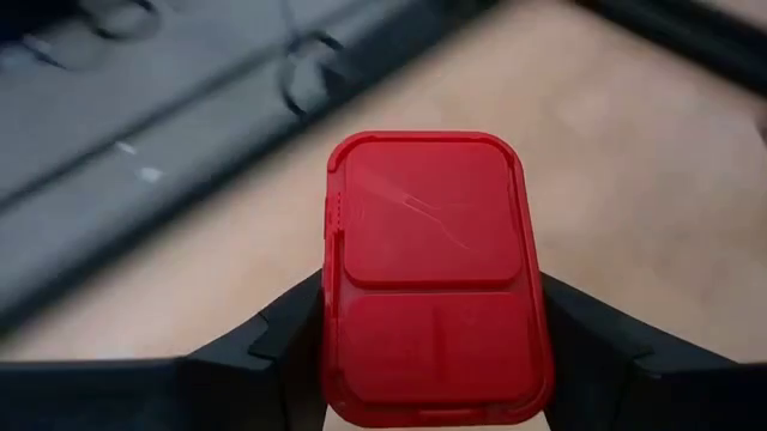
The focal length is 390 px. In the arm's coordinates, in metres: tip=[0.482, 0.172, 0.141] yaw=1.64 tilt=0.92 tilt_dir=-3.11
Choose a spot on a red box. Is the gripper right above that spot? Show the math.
Red box: pixel (433, 275)
Going straight down, the gripper lands at: (422, 287)
Error right in the image ≈ -0.001 m
Error up in the image ≈ -0.008 m (measured in the arm's xy plane; from this camera angle, the point appears above the landing spot)
Image right, in the arm's axes = (cos(yaw), sin(yaw)) = (cos(1.64), sin(1.64)) = (-0.069, 0.998)
Image up, in the arm's axes = (-sin(yaw), cos(yaw)) = (-0.998, -0.069)
Move = error right × image right + error up × image up = -0.001 × (-0.069, 0.998) + (-0.008) × (-0.998, -0.069) = (0.008, 0.000) m
Goal = tip + move = (0.482, 0.172) + (0.008, 0.000) = (0.490, 0.172) m
Distance to move = √(0.008² + 0.000²) = 0.008 m
Lined up (within 0.02 m)? 0.008 < 0.02, so yes
